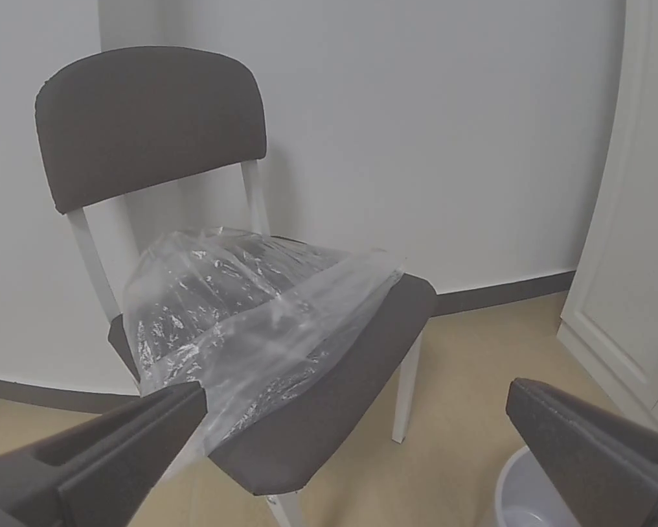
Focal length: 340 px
> Range to the surface at (391, 472) in cm? Digits only.
66.8
> Please report the distance between the lens and the surface at (533, 502). (Unit: cm) Digits only.
52.2
> Of the surface at (287, 443) and the surface at (377, 323), which is a longer way from the camera?
surface at (377, 323)
> Compare the depth of the surface at (239, 85) and the surface at (304, 424). Which is farther?
surface at (239, 85)
